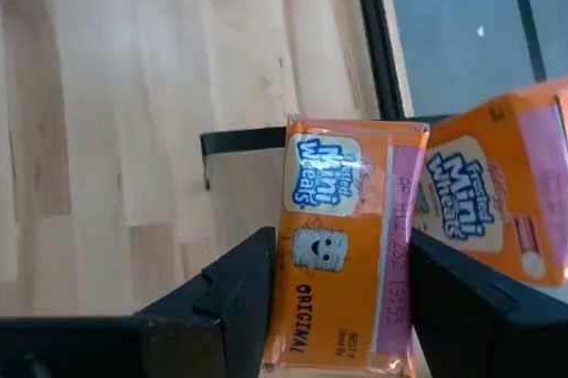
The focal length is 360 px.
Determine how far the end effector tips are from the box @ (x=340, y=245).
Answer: 1.6 centimetres
